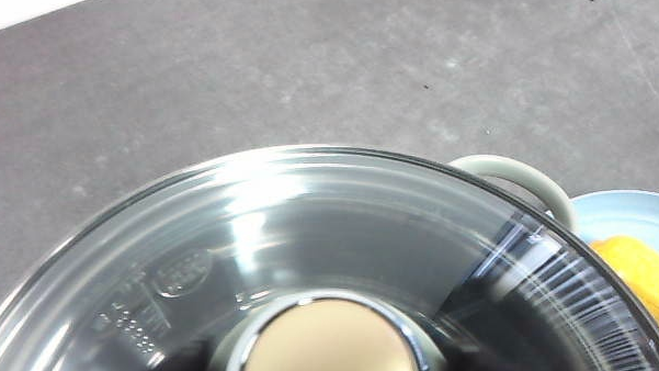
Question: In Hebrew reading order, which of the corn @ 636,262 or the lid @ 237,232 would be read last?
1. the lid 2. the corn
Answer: 1

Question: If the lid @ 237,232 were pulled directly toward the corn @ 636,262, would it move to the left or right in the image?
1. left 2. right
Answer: 2

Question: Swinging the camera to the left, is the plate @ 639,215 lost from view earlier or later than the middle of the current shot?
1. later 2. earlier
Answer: 2

